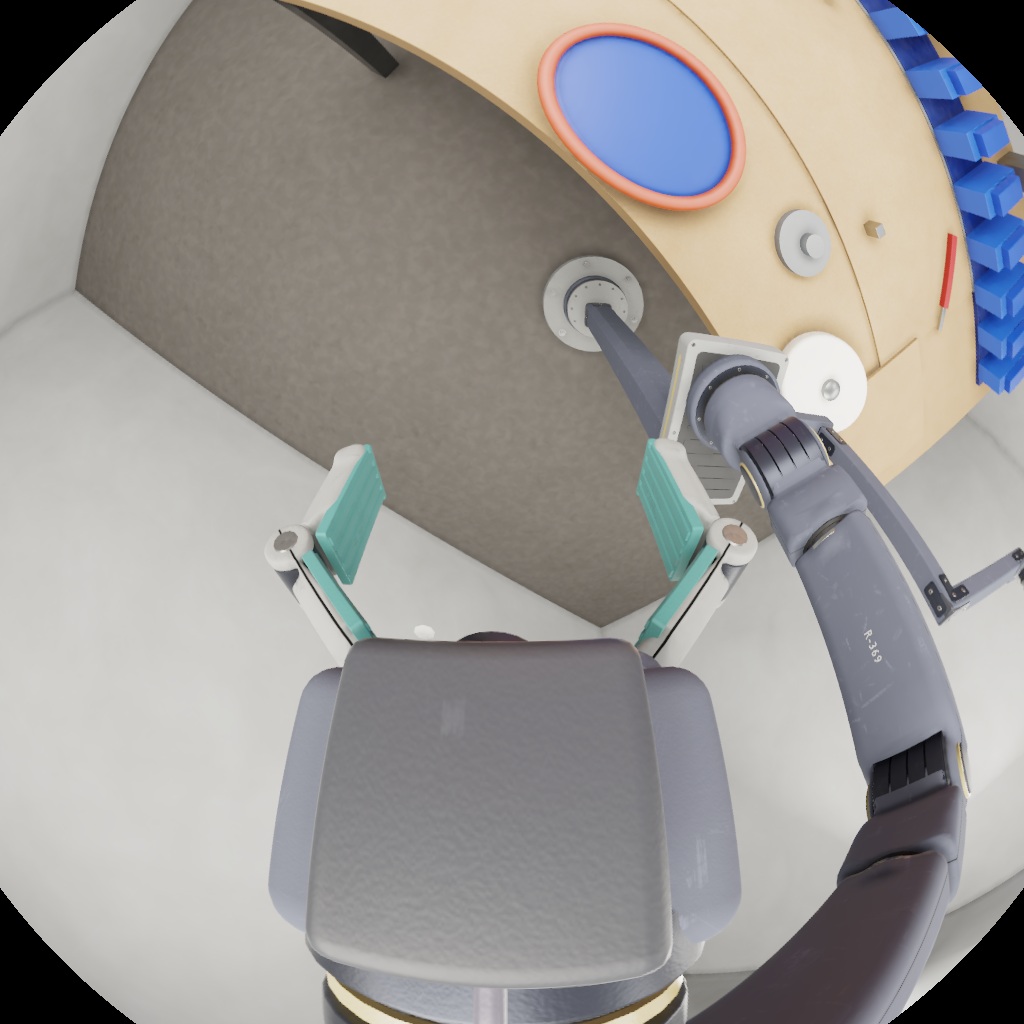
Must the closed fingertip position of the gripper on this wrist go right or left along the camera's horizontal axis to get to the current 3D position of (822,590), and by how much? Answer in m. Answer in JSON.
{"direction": "right", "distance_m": 0.248}

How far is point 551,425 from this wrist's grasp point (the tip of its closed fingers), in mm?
1501

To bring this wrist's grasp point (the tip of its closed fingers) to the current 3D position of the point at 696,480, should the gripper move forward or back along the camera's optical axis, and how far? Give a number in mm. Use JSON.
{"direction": "back", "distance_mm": 26}

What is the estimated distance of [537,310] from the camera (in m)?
1.24

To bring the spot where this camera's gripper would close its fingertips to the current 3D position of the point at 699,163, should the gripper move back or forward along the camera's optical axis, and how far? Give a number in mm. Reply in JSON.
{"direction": "forward", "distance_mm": 186}

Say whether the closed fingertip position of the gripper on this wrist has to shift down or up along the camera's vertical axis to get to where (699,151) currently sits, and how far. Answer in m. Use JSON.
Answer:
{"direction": "up", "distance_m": 0.472}

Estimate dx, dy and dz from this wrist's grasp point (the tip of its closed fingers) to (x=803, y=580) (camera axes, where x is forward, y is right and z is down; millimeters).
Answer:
(119, 247, 74)

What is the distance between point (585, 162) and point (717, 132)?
209 mm

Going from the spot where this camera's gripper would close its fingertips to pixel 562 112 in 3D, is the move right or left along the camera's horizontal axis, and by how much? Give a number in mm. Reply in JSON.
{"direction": "right", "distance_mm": 65}

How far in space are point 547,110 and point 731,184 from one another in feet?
0.87

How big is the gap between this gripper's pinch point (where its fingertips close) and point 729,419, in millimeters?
338

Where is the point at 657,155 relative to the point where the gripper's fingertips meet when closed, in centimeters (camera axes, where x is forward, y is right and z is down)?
(18.8, 19.4, -45.6)

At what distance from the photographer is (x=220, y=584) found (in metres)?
1.08

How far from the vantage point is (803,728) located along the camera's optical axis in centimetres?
133.0

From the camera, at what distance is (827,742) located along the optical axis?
118.5 centimetres

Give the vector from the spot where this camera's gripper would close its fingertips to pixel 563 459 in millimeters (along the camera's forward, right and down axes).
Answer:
(1573, 234, -220)

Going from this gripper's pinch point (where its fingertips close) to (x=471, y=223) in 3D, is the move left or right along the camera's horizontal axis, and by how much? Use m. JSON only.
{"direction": "left", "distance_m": 0.134}

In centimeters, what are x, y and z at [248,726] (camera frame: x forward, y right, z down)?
(89.7, -85.4, 69.5)

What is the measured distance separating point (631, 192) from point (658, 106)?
150 mm

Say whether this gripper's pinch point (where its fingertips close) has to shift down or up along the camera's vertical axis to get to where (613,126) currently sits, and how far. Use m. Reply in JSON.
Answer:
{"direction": "up", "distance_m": 0.480}
